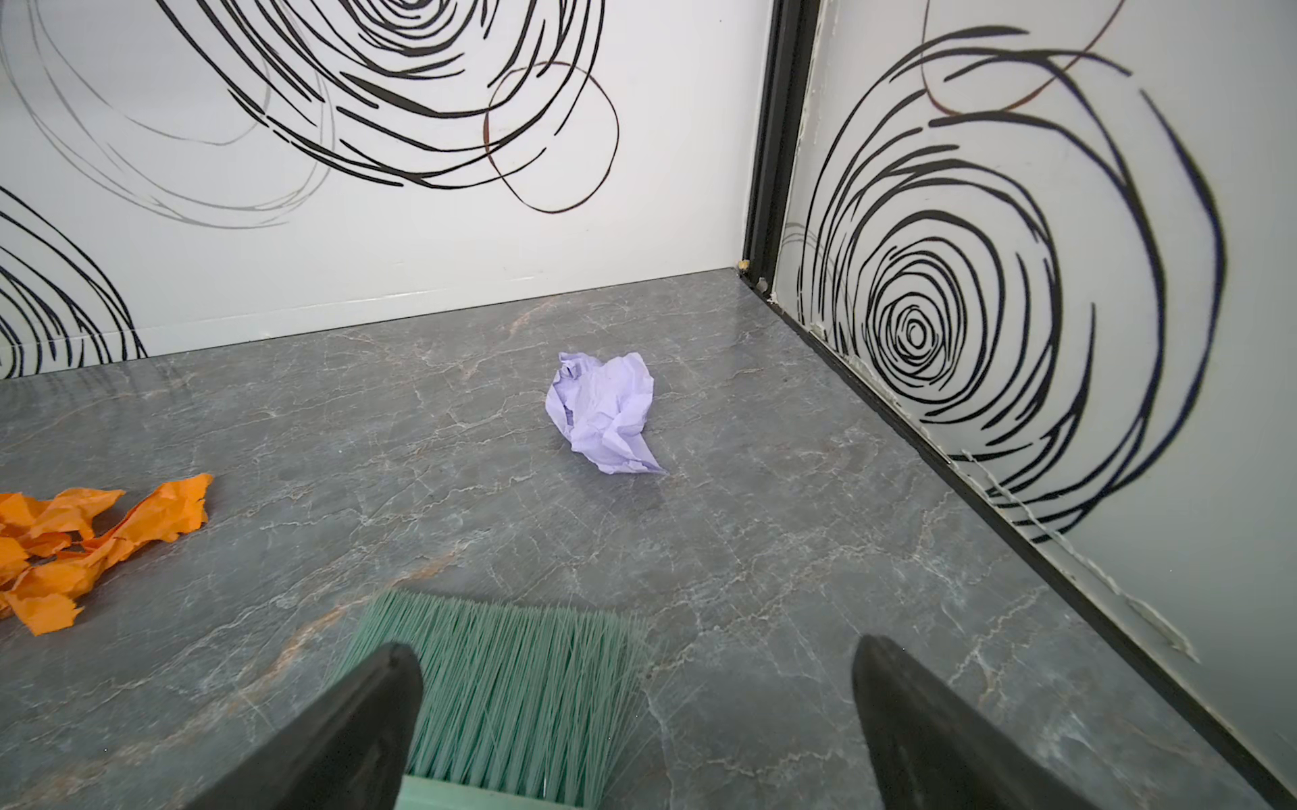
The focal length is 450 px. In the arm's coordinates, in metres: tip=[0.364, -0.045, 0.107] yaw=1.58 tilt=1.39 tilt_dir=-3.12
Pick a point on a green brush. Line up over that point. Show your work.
Green brush: at (529, 673)
Where the gripper would land: below the image
Gap right in the image ~ -0.048 m
Gap up in the image ~ 0.043 m
Image right, in the arm's axes = (cos(yaw), sin(yaw)) = (cos(1.58), sin(1.58)) = (-0.009, 1.000)
Image up, in the arm's axes = (-sin(yaw), cos(yaw)) = (-1.000, -0.009)
Move = gap right * image right + gap up * image up = -0.048 * (-0.009, 1.000) + 0.043 * (-1.000, -0.009) = (-0.043, -0.048) m
Target = tip + move = (0.364, -0.045) + (-0.043, -0.048) = (0.321, -0.093) m
Length of the move = sqrt((-0.043)**2 + (-0.048)**2) = 0.064 m
Lined up to begin with (within 0.02 m)? 0.064 >= 0.02, so no
